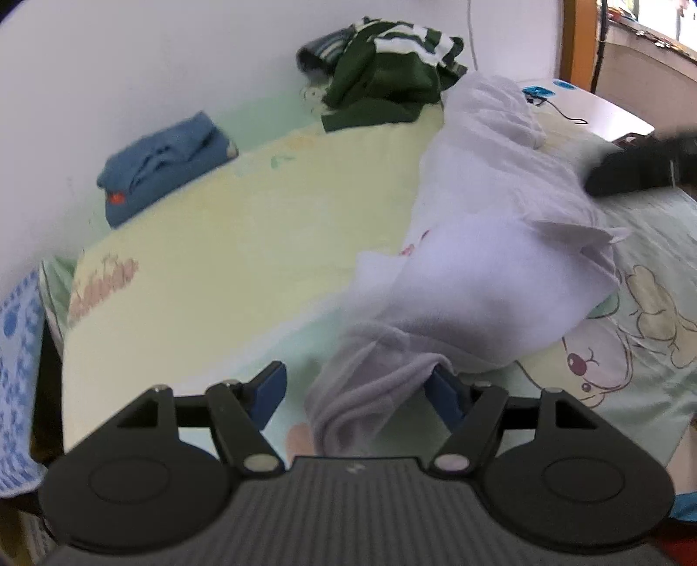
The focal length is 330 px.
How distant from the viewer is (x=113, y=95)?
0.401 meters

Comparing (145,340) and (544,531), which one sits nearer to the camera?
(544,531)

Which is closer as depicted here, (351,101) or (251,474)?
(251,474)

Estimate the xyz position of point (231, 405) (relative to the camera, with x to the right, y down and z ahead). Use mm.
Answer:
(-35, 33, 81)

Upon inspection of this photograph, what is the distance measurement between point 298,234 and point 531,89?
3.449ft

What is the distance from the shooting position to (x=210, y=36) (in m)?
0.438

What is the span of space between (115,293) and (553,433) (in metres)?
0.397

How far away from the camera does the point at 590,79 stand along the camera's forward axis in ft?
3.422

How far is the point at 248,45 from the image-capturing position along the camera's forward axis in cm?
49.5

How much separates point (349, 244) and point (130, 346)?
22.5 centimetres

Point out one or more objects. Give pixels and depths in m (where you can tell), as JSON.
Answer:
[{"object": "white garment", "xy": [492, 244]}, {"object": "bed", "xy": [244, 244], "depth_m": 0.301}, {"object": "folded blue garment", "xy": [161, 163], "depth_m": 0.391}]

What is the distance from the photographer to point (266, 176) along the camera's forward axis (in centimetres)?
38.2

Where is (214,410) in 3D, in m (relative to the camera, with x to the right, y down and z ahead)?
(-0.040, 0.033, 0.078)

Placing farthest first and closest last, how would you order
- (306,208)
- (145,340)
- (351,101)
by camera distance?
(351,101) > (306,208) > (145,340)

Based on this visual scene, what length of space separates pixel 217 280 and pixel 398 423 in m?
0.201

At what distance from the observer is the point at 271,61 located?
0.545 m

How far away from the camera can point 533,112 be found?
0.415m

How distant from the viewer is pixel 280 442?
0.177 m
